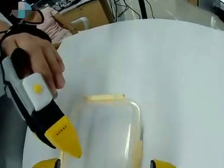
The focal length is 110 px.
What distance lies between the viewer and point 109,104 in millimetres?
234

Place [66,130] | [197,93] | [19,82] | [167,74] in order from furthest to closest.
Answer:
[167,74] → [197,93] → [66,130] → [19,82]

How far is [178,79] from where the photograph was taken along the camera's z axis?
224 mm

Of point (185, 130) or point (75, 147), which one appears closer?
point (75, 147)

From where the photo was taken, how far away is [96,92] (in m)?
0.261

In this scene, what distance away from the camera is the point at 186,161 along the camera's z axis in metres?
0.128

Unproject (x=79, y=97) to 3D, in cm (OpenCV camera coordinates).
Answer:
(-8.2, 3.3, 26.6)

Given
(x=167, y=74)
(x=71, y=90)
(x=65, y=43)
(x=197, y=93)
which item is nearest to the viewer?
(x=197, y=93)

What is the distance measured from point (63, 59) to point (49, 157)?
0.347m

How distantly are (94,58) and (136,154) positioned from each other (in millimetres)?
285

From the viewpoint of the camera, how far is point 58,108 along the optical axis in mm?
97

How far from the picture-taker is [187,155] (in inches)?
5.26

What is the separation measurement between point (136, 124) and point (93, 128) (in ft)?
0.299

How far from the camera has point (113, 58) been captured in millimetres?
311

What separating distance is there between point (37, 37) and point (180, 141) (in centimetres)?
27.5

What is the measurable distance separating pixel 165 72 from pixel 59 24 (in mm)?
1051

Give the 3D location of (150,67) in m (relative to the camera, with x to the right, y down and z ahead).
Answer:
(0.096, -0.045, 0.261)

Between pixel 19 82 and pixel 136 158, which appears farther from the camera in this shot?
pixel 136 158

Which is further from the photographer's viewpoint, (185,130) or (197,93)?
(197,93)

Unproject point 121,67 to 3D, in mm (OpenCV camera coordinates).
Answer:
(26, -43, 282)

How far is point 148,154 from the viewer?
0.517ft

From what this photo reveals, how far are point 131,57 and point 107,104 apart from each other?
150 mm

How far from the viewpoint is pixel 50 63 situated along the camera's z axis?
0.108 meters
